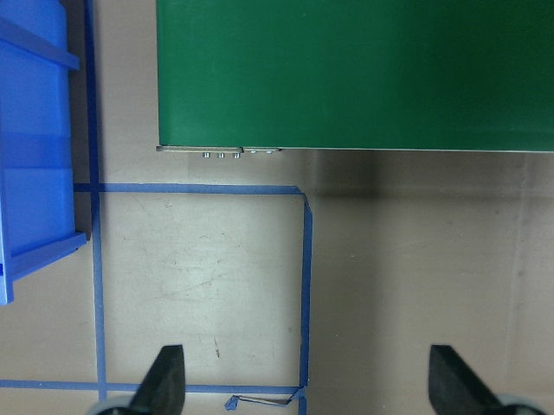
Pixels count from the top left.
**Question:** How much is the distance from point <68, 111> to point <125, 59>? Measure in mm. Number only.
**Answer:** 84

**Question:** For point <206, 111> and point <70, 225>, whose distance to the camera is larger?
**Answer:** point <70, 225>

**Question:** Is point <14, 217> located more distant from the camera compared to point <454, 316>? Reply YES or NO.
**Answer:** NO.

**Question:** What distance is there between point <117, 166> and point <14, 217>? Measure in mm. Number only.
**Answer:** 126

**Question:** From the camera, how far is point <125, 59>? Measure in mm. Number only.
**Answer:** 431

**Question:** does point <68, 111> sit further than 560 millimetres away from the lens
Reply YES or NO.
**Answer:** NO.

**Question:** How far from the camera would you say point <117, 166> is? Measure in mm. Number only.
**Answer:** 445

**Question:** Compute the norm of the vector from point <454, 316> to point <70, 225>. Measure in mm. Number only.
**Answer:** 446

